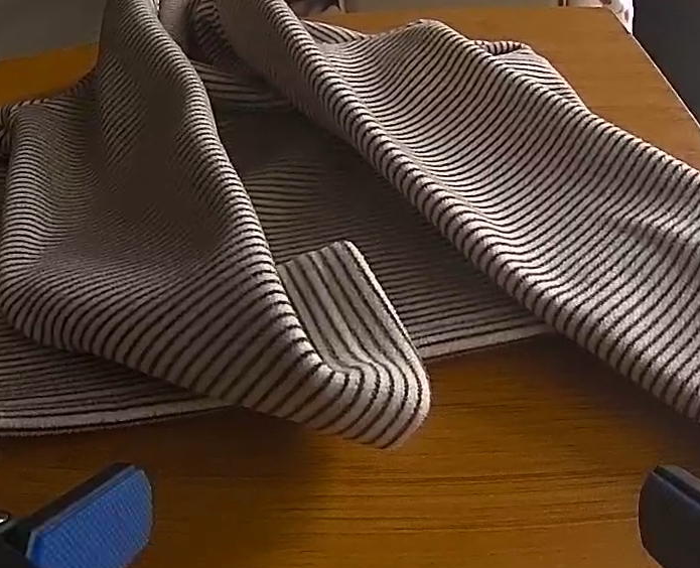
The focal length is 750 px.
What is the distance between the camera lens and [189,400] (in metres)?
0.216

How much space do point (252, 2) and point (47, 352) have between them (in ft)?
0.620

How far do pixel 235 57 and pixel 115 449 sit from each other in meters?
0.207

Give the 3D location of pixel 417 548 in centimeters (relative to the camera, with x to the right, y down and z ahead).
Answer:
(1.7, 6.8, 18.5)

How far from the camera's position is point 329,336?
0.206m

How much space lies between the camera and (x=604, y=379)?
0.224 meters

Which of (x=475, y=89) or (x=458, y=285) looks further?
(x=475, y=89)

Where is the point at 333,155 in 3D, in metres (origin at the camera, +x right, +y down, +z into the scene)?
(-0.007, -0.053, 0.307)

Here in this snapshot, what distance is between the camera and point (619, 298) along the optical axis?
0.732 ft

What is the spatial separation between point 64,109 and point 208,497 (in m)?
0.247

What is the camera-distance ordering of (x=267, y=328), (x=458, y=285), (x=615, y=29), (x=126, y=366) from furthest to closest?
(x=615, y=29), (x=458, y=285), (x=126, y=366), (x=267, y=328)

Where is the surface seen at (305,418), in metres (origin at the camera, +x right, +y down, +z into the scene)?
(-0.011, 0.034, 0.188)

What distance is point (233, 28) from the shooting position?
351mm

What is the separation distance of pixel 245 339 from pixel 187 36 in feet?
0.768

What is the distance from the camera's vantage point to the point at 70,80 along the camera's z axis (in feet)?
1.608

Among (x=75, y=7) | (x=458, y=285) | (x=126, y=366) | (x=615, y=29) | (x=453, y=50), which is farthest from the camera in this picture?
(x=75, y=7)

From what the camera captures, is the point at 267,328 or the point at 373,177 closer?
the point at 267,328

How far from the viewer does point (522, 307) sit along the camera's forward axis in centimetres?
23.7

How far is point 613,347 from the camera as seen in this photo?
0.694ft

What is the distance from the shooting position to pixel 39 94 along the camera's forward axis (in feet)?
1.569

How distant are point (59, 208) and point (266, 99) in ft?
0.343

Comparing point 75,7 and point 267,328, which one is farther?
point 75,7

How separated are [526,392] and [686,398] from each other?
49 mm
